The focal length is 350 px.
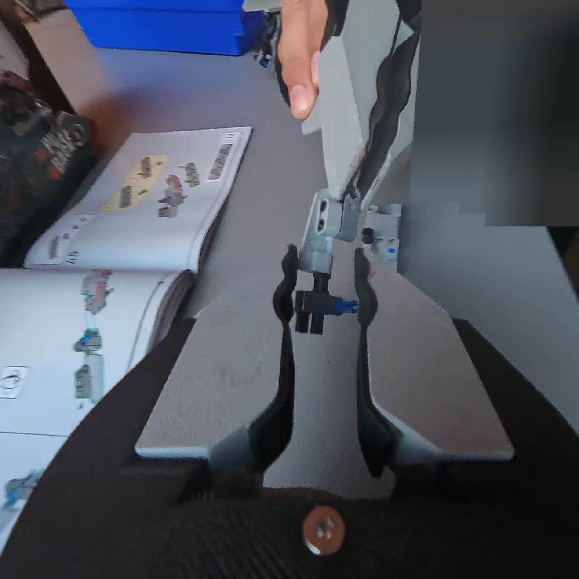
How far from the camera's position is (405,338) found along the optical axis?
0.09m

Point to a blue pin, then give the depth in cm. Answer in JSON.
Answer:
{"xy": [346, 306], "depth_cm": 13.9}

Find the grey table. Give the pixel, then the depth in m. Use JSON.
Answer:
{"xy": [203, 89], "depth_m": 0.437}

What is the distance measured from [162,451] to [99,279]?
182 millimetres

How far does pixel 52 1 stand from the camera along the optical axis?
262.2 cm

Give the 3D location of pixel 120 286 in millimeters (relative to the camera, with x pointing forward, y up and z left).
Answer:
(217, 2, 95)

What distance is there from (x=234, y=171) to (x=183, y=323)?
0.25 m

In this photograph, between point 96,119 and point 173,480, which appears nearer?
point 173,480

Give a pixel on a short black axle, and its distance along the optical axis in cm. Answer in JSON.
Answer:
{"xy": [322, 278], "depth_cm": 13.9}

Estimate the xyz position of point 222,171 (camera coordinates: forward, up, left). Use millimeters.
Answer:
(319, 104, 56)

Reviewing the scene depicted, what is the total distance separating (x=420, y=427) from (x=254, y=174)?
0.28 meters

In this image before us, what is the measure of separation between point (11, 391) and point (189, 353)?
6.63 inches

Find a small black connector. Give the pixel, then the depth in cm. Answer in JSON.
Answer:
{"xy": [310, 310], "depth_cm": 13.6}

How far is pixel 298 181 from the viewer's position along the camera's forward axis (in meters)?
0.30

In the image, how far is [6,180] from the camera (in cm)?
26.8

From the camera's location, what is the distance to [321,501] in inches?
2.12

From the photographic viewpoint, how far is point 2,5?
29.7cm

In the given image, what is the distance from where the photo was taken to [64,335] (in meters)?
0.21

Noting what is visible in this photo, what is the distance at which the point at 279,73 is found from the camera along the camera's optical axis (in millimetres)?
244

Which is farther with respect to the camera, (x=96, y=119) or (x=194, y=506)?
(x=96, y=119)
